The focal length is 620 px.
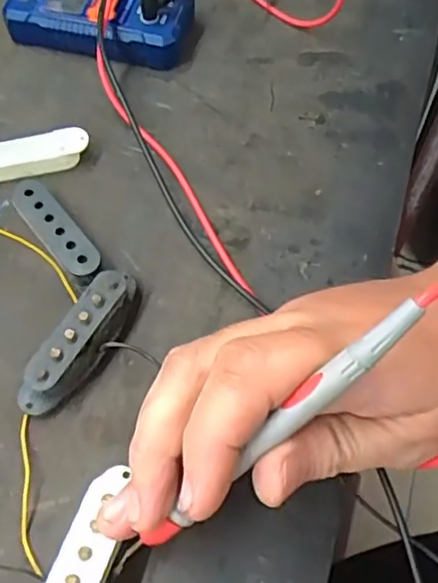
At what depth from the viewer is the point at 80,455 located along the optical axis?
0.890ft

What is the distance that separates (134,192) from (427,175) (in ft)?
2.692

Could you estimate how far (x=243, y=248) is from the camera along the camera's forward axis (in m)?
0.323

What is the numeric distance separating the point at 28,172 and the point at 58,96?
6.6 cm

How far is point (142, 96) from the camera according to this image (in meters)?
0.368

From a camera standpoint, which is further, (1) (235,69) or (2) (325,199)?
(1) (235,69)

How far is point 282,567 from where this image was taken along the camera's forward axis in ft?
0.848

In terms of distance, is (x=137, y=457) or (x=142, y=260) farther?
(x=142, y=260)

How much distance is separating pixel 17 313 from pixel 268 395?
0.509 feet

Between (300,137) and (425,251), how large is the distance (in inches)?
34.84

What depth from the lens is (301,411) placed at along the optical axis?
0.653ft

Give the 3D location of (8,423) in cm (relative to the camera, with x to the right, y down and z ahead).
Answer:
(-9.3, 5.9, 27.2)

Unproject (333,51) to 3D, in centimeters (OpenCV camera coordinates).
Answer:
(7.4, -15.5, 39.2)

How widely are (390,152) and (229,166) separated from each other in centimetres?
9.4

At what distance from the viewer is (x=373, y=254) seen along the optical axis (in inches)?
12.82

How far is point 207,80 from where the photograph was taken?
0.376 m

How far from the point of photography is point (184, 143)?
0.351m

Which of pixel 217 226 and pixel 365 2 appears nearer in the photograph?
pixel 217 226

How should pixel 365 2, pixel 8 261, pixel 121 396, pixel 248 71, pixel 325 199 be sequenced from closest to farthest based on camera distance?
pixel 121 396
pixel 8 261
pixel 325 199
pixel 248 71
pixel 365 2

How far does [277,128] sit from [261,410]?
0.213 metres

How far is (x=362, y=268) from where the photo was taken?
0.321 metres

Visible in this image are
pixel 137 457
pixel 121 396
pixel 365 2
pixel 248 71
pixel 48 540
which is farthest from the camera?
pixel 365 2

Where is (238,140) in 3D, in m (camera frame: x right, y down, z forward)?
(0.011, -0.088, 0.356)
